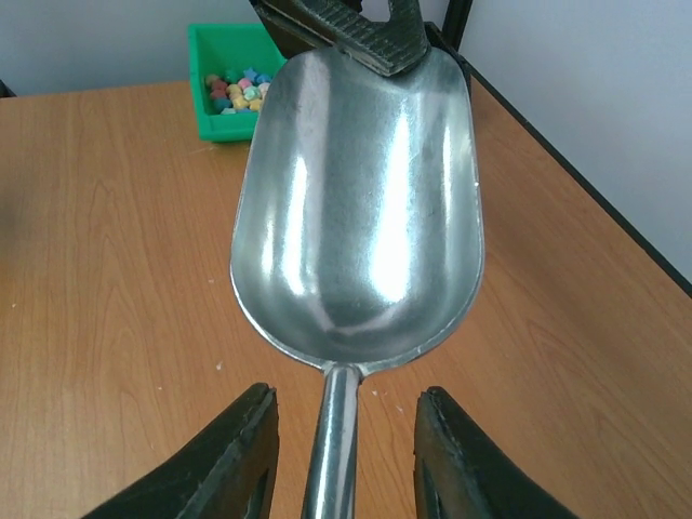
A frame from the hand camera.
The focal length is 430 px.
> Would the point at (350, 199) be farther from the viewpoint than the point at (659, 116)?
no
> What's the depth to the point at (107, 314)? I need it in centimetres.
38.6
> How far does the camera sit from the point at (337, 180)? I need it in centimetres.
12.3
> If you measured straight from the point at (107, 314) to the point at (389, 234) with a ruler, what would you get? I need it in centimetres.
36.0
